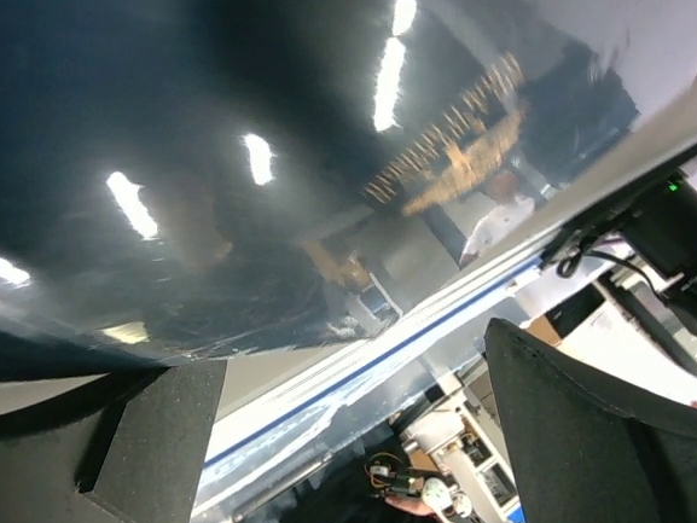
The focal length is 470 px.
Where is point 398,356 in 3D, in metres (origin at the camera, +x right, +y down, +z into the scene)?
(0.038, 0.074, 0.364)

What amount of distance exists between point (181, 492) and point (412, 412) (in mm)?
855

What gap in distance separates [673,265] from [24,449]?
1.351 ft

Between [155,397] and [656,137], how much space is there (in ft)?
1.021

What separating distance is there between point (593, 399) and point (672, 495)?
24 millimetres

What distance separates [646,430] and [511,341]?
57 millimetres

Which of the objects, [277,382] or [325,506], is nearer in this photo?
[277,382]

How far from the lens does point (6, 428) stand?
6.7 centimetres

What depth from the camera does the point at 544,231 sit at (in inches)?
12.47

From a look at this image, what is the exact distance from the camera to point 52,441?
6.6 cm

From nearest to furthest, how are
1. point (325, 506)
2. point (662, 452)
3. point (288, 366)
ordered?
point (662, 452) → point (288, 366) → point (325, 506)

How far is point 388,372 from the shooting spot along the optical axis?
40.5cm

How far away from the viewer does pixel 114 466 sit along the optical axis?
81 mm

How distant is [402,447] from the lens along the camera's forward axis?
41.23 inches

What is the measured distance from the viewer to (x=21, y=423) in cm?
7.1

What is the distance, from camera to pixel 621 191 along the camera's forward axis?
1.131 feet

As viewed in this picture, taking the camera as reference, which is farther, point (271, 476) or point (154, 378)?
point (271, 476)

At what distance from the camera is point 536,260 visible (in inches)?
14.94

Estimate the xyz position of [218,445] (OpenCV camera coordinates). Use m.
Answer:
(-0.078, 0.110, 0.280)

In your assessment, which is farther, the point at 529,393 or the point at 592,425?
the point at 529,393

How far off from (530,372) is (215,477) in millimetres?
314

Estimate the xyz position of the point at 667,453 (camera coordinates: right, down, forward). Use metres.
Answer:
(0.041, 0.025, 0.060)

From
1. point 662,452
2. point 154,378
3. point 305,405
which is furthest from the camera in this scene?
point 305,405
